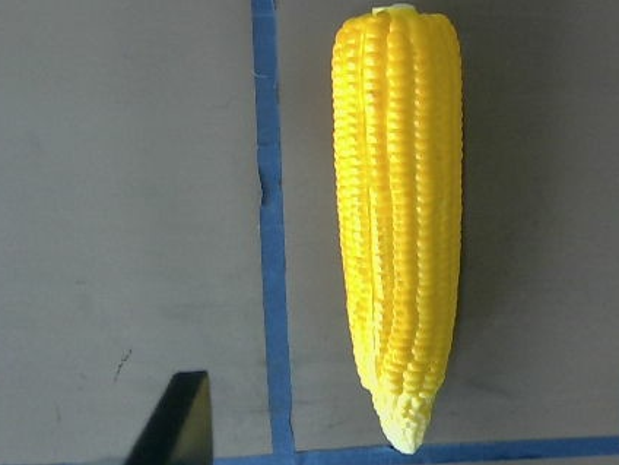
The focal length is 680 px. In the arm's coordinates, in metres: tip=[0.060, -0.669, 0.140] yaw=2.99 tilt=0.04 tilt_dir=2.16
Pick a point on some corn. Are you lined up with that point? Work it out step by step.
Corn: at (399, 228)
Going straight down, the gripper lands at: (384, 257)
Offset right in the image: about 0.005 m
Offset up in the image: about 0.011 m
Image right, in the arm's axes = (cos(yaw), sin(yaw)) = (cos(2.99), sin(2.99)) = (-0.989, 0.151)
Image up, in the arm's axes = (-sin(yaw), cos(yaw)) = (-0.151, -0.989)
Move = offset right * image right + offset up * image up = 0.005 * (-0.989, 0.151) + 0.011 * (-0.151, -0.989) = (-0.007, -0.010) m
New position = tip + move = (0.060, -0.669) + (-0.007, -0.010) = (0.053, -0.679) m
Length of the move = sqrt((-0.007)^2 + (-0.010)^2) = 0.012 m
Lined up (within 0.02 m)? 0.012 < 0.02, so yes
